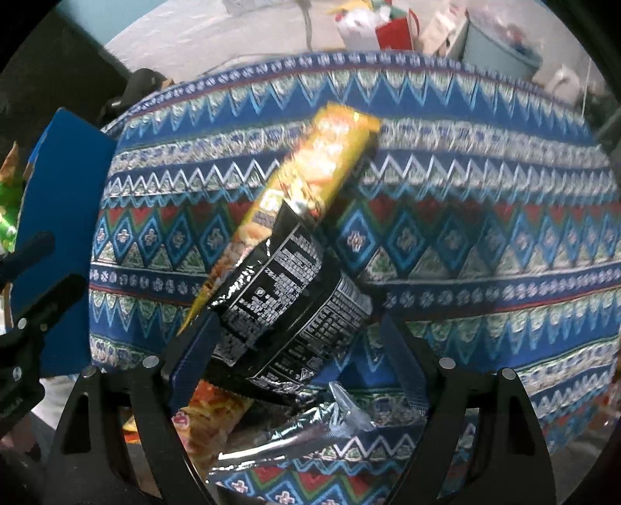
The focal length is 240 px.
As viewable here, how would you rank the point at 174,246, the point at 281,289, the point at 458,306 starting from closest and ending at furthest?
the point at 281,289 → the point at 458,306 → the point at 174,246

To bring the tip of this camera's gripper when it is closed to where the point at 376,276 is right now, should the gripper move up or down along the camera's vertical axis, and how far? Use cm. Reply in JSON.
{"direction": "up", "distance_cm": 2.0}

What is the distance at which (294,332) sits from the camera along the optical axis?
4.74 inches

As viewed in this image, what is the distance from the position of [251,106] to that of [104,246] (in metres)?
0.20

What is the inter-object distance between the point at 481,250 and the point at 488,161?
0.254 feet

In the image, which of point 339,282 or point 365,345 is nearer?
point 339,282

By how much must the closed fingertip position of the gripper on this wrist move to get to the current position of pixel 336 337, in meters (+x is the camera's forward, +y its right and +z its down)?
(0.001, 0.020, 0.013)

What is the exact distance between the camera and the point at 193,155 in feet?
0.64

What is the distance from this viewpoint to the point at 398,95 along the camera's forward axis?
15.8 centimetres

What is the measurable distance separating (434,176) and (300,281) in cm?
13.0

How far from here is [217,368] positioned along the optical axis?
0.12 m

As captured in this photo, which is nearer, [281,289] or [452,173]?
[281,289]

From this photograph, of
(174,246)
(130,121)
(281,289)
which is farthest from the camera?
(130,121)

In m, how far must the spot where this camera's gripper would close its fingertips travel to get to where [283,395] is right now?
0.06

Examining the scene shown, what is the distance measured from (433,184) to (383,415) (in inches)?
6.72

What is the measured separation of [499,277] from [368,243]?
109 millimetres

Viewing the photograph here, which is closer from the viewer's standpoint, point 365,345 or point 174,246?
point 365,345

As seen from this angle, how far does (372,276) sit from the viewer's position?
0.517 ft

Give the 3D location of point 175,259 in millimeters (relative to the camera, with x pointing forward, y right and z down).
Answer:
(183, -106, 7)

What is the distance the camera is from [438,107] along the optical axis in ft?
0.49

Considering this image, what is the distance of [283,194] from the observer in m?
0.14

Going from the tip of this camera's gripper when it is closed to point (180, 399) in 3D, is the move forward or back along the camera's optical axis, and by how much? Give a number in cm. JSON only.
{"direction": "back", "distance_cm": 6.6}

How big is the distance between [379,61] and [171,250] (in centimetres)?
24.8

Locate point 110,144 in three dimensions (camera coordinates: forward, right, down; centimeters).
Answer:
(22.1, -25.6, -14.4)

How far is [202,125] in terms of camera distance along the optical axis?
19.6cm

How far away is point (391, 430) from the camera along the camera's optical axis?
0.12 metres

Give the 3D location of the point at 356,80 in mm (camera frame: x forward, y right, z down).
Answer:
(163, 48, -147)
